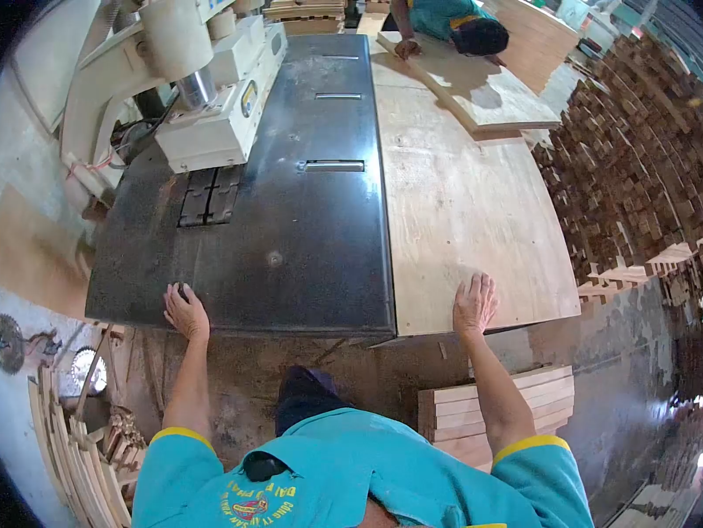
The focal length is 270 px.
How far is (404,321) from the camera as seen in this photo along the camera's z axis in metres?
0.577

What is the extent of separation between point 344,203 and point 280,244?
188 mm

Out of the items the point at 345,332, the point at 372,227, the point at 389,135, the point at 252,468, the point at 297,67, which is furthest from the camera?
the point at 297,67

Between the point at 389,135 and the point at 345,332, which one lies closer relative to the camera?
the point at 345,332

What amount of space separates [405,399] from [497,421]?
3.254 feet

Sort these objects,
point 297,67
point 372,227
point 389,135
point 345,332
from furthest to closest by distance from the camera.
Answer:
point 297,67, point 389,135, point 372,227, point 345,332

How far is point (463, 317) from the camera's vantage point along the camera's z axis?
1.801ft

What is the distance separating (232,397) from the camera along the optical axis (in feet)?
3.886

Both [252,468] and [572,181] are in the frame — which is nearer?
[252,468]

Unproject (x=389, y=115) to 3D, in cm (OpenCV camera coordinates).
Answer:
(11.8, -49.1, 79.2)

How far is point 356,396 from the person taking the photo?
1.203 m

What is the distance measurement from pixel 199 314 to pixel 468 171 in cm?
81.0

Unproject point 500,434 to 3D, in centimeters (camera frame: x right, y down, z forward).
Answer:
(20.9, 24.4, 28.6)

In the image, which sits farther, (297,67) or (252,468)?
(297,67)

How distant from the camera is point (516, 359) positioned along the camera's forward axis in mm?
1306

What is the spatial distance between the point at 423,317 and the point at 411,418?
919 millimetres

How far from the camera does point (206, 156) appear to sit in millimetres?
587

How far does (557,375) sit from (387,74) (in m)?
1.592

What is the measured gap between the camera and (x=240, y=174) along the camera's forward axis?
0.693 meters

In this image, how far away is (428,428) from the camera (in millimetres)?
961

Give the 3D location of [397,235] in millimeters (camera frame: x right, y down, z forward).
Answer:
(111, -68, 645)

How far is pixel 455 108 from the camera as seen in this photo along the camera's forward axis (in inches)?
31.43

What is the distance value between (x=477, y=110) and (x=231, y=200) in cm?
87.6
